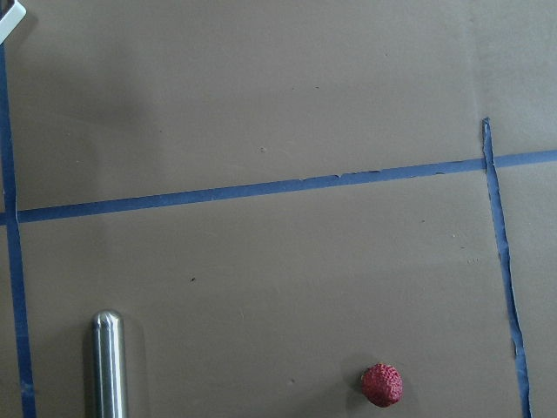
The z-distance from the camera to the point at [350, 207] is 33.9 cm.
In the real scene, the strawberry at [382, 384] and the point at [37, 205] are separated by 30.3 cm, point to point.
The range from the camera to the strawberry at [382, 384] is 30.6 cm.
